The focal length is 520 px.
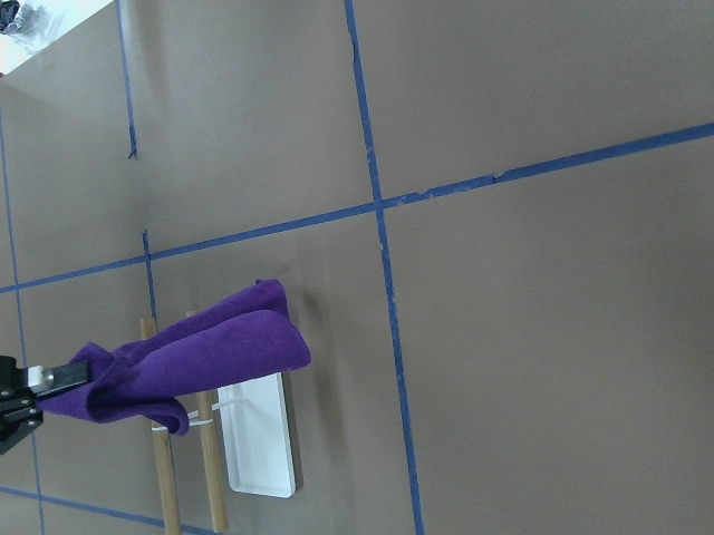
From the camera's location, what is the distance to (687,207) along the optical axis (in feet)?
1.340

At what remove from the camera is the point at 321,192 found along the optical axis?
599mm

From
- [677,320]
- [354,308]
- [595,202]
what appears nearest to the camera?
[677,320]

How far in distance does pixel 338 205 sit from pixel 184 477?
46.9cm

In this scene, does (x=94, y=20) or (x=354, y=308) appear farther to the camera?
(x=94, y=20)

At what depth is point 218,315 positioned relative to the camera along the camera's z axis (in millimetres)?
543

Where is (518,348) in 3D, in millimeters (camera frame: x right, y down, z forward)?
(150, 78, 485)

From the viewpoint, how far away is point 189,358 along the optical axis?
472 millimetres

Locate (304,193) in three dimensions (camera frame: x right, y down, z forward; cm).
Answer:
(-6.5, -8.6, 61.4)

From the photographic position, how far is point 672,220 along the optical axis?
414mm

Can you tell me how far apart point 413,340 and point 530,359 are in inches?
4.76

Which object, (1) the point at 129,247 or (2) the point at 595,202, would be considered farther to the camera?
(1) the point at 129,247

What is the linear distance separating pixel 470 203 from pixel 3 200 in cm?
95.1

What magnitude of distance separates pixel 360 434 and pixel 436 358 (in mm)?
134

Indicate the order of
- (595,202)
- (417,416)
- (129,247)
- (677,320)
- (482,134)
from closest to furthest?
(677,320), (595,202), (482,134), (417,416), (129,247)

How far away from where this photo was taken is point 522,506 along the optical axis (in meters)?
0.487

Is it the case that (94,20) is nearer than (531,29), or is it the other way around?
(531,29)

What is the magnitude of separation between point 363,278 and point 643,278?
0.897ft

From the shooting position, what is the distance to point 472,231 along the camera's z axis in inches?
19.86

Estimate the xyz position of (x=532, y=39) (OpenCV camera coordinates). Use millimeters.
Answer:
(158, -205, 467)

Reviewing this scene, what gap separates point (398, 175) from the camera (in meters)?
0.545

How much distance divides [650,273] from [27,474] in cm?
112.5

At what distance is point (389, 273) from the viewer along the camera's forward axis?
55.5cm
